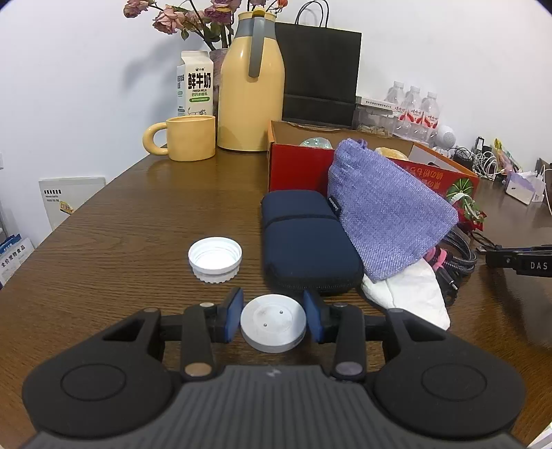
[request] What distance separates point [350, 294] from the camera? Report lengths in cm. Number only.
[reply] 18.4
[request] How far is the flat white round disc at [273, 325] from where the picture was taken? Report lengths in cm. Number only.
[reply] 14.0
[request] Which of these is closer to the viewer: the wooden table at [138, 242] or the white screw cap at [215, 259]?
[reply] white screw cap
[request] Compare the depth of point [189, 239] and point [191, 154]. Which is farther?
[reply] point [191, 154]
[request] Is point [189, 265] less than 40 cm from the camera? Reply YES or NO.
[reply] YES.
[request] What's the camera's distance to point [409, 184]? Report lengths in cm. Number only.
[reply] 20.2
